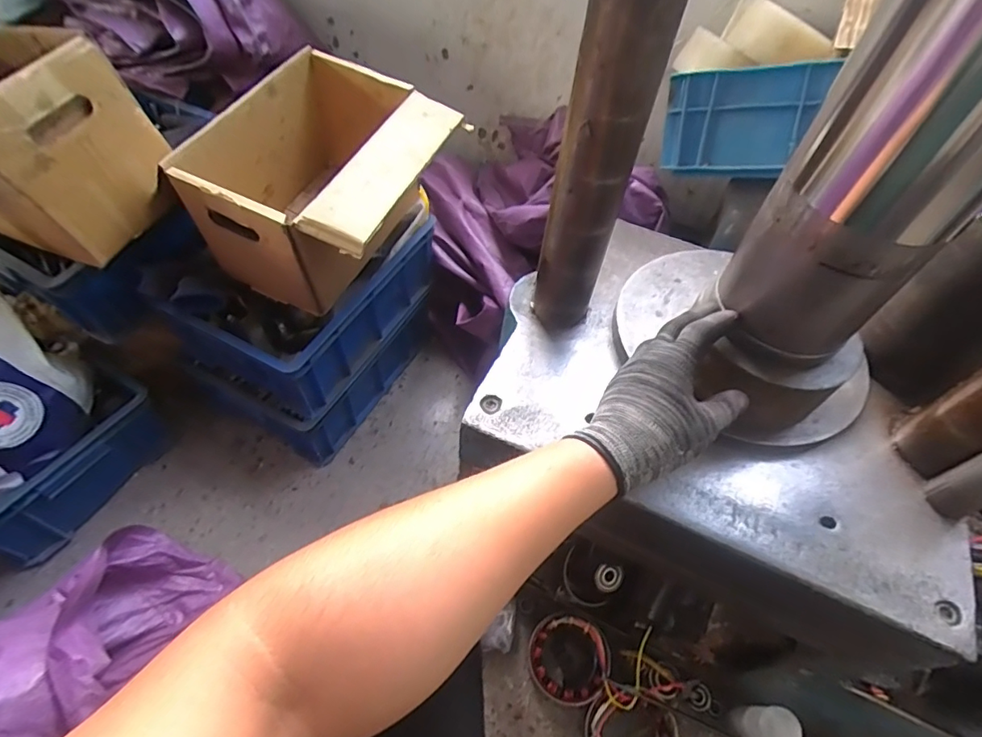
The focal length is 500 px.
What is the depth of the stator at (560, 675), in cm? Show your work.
Edges: (569, 614), (569, 707)
Actual size ≈ 13.6 cm
Apparent size = 707 − 614 = 93 px
Distance = focal length × actual size / apparent size = 500 × 13.6 / 93 = 73.1 cm
